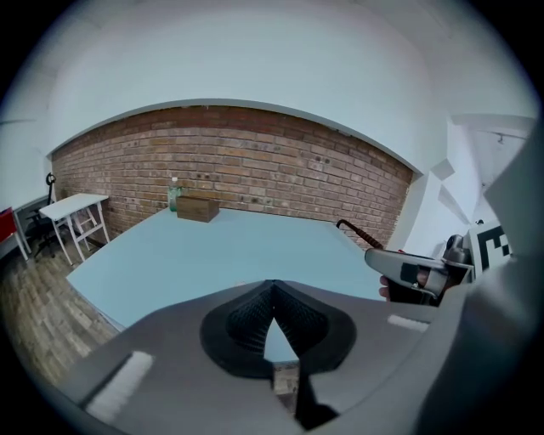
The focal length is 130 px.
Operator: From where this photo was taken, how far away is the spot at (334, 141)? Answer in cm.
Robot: 75.2
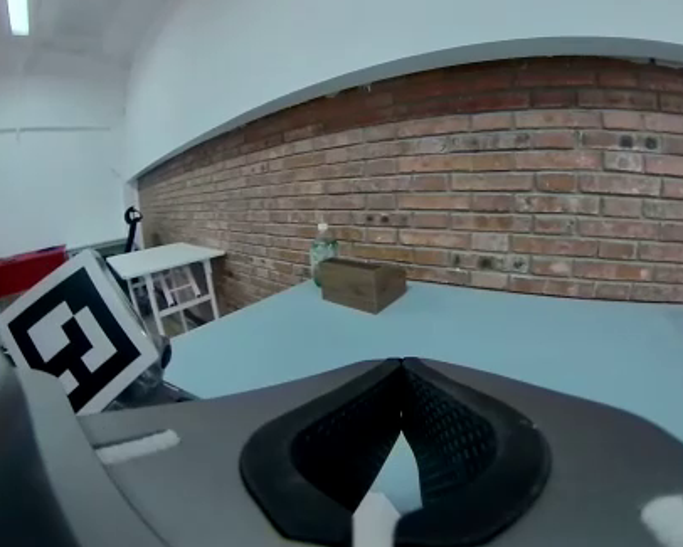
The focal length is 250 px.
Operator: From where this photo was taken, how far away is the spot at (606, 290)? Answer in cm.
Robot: 45.3
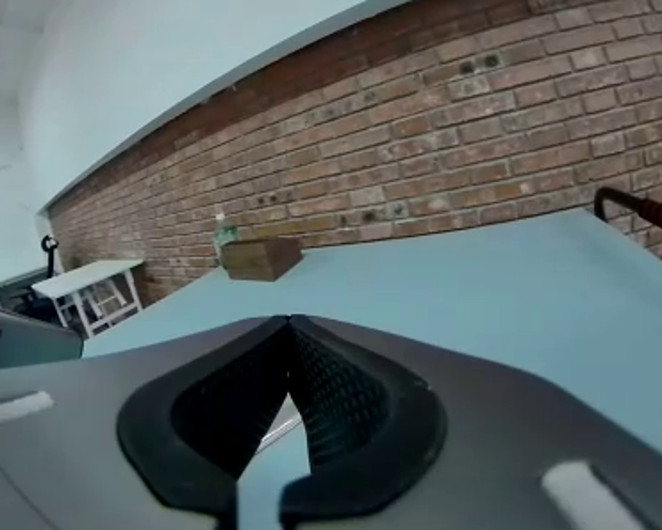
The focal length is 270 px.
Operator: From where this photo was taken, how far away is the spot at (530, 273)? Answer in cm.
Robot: 46.6
